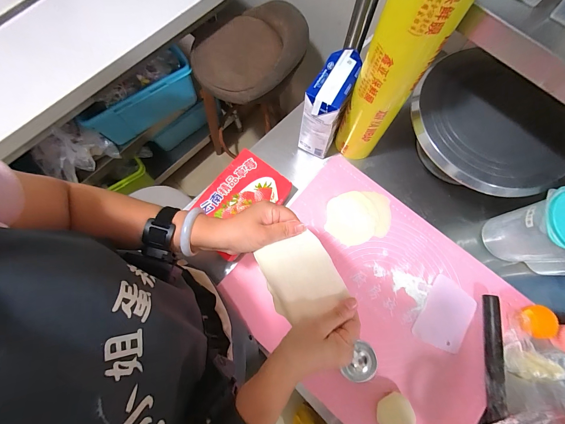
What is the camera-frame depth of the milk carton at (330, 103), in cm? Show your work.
Edge pixels: (346, 48), (305, 151)
Physical size across the line of sight: about 21.6 cm
Size in pixels = sqrt((346 - 305)^2 + (151 - 48)^2) = 111 px
Focal length: about 270 px
Distance = focal length * physical size / size in pixels = 270 * 21.6 / 111 = 52.5 cm
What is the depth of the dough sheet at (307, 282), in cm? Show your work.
Edge pixels: (286, 239), (318, 316)
Physical size across the line of sight: about 10.6 cm
Size in pixels = sqrt((318 - 286)^2 + (316 - 239)^2) = 83 px
Distance = focal length * physical size / size in pixels = 270 * 10.6 / 83 = 34.5 cm
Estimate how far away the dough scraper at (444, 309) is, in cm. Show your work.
Edge pixels: (453, 281), (425, 343)
Physical size across the line of sight: about 12.8 cm
Size in pixels = sqrt((453 - 425)^2 + (343 - 281)^2) = 68 px
Distance = focal length * physical size / size in pixels = 270 * 12.8 / 68 = 50.8 cm
